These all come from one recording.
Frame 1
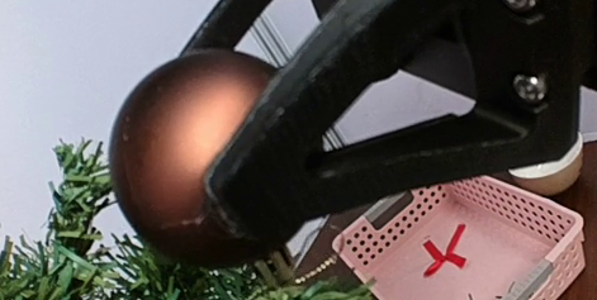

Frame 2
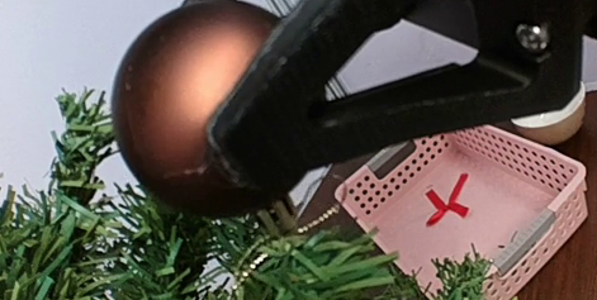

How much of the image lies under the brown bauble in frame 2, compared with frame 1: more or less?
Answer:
more
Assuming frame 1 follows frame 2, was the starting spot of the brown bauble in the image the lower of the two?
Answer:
no
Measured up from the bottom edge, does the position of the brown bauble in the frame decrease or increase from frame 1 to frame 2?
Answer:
increase
